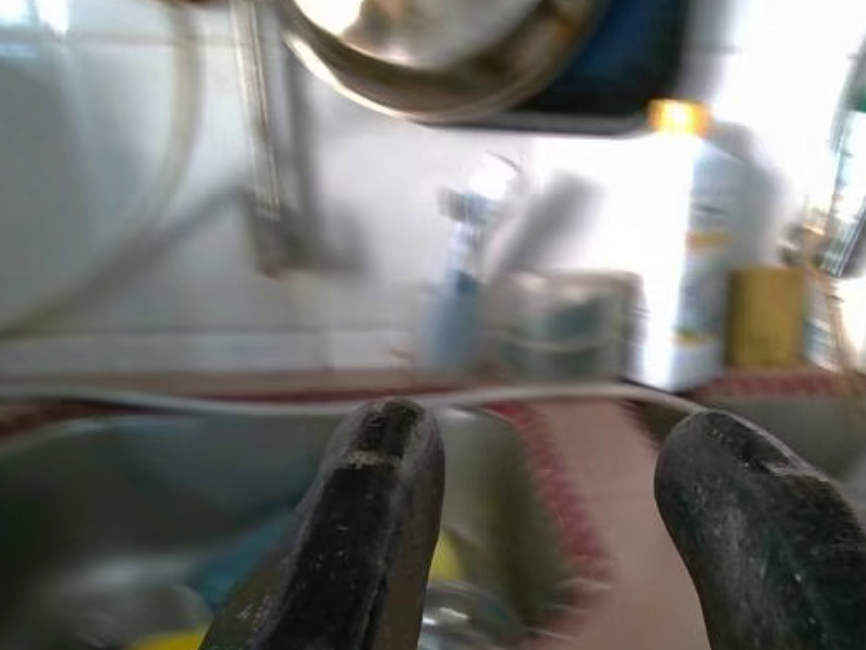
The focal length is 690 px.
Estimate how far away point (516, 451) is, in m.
0.510
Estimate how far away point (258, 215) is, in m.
0.519
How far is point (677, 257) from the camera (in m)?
0.535
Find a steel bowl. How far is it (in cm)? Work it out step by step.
Location: (463, 59)
Opposite edges: (292, 49), (578, 49)
Apparent span = 578 - 292 = 286 px
Real span ≈ 22.3 cm
Depth = focal length · real span / apparent span = 690 · 22.3 / 286 = 53.8 cm
